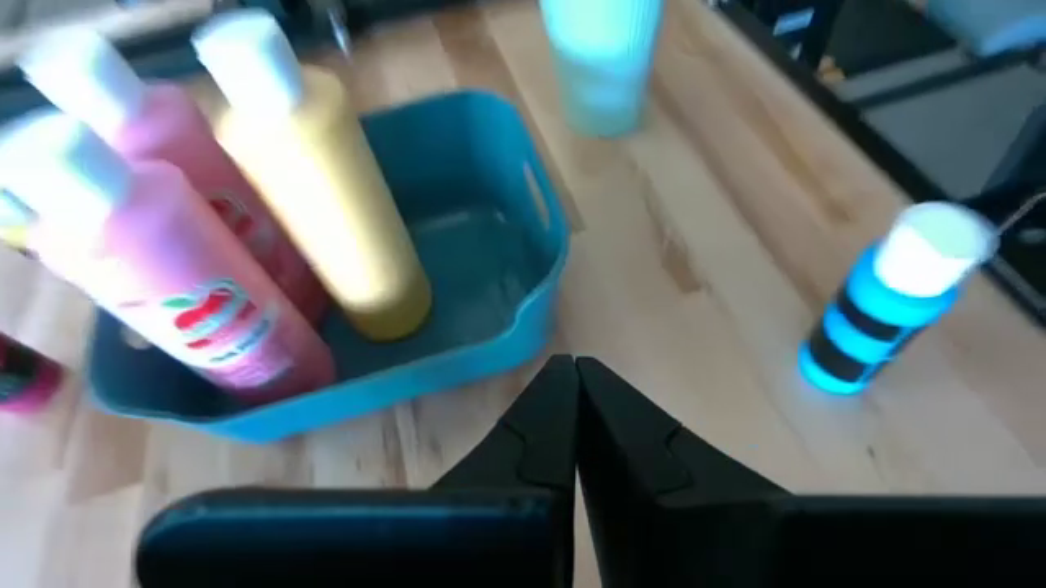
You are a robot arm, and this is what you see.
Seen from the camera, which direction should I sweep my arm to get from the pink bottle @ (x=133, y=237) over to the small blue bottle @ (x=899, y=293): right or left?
right
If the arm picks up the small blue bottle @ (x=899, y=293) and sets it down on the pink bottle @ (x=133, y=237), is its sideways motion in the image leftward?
yes
